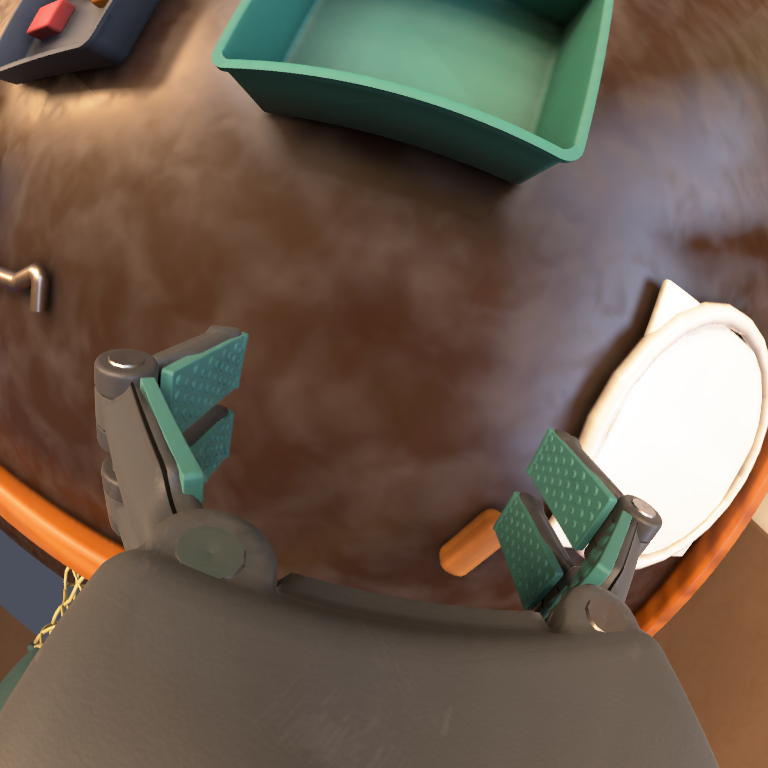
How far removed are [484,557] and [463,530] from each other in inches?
0.95

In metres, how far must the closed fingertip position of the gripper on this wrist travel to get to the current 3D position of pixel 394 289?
0.09

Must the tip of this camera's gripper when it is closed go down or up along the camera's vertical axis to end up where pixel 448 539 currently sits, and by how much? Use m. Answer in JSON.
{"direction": "down", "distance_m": 0.089}

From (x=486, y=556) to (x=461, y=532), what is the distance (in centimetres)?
2.4

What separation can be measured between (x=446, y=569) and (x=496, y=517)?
0.165ft

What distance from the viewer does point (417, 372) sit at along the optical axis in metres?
0.20

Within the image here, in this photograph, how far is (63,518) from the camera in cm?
23.4

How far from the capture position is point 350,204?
0.551ft

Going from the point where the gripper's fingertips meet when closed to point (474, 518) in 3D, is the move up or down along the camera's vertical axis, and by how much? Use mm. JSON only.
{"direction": "down", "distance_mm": 71}

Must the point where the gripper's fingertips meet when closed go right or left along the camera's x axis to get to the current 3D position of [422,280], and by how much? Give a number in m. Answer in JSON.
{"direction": "right", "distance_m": 0.020}

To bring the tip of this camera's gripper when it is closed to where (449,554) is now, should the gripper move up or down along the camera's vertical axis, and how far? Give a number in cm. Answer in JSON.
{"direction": "down", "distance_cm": 9.3}

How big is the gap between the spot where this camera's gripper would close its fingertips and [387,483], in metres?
0.10

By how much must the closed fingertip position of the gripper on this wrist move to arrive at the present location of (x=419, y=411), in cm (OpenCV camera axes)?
(2.0, -0.6, 7.7)

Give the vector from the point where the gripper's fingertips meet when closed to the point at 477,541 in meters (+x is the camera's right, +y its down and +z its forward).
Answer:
(0.060, 0.079, 0.082)

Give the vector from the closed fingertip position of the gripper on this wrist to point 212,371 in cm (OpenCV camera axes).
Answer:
(-4.8, -2.5, -3.5)

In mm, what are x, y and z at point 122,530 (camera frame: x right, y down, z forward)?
(-63, 35, 65)

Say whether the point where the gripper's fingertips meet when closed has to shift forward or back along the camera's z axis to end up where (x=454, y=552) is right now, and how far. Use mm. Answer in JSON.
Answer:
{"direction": "forward", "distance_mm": 90}

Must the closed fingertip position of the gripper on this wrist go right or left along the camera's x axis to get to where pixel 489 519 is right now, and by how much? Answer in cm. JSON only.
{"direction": "right", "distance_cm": 6.7}

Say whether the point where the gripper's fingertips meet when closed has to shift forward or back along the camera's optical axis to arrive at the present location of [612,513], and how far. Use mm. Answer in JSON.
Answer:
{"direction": "back", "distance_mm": 44}

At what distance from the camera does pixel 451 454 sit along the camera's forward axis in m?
0.21
